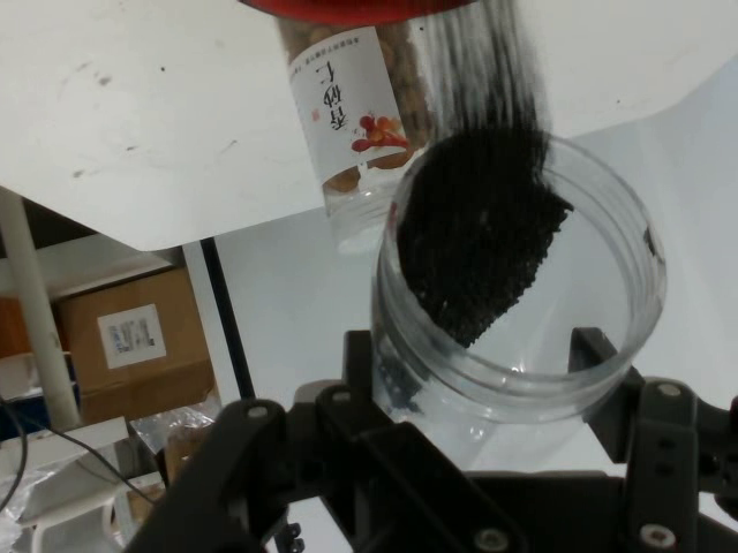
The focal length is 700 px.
distance from camera to the cardboard box at 127,334 (inches)? Don't guess: give "absent" if it isn't shown.
Answer:
50.5 inches.
Find the labelled spice jar. Give the pixel, then the depth in inches. Don't guess: give "absent" if it isn't shown.
Answer:
351,127, 12.1 inches
